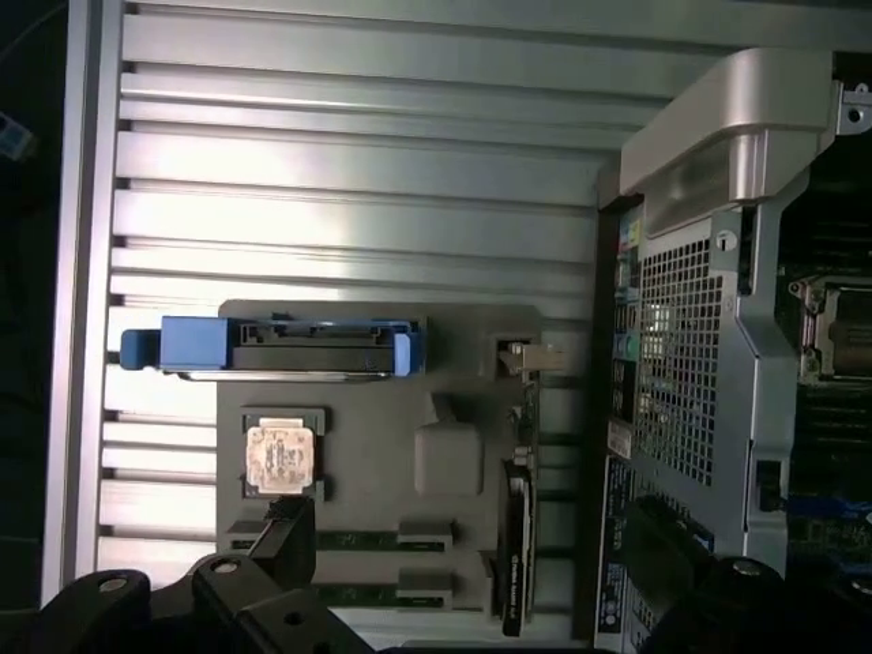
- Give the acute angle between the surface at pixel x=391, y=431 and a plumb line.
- 88 degrees.
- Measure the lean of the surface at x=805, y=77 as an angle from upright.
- 88 degrees.
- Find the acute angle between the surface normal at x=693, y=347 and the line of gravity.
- 90 degrees.
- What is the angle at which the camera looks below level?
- 89 degrees.
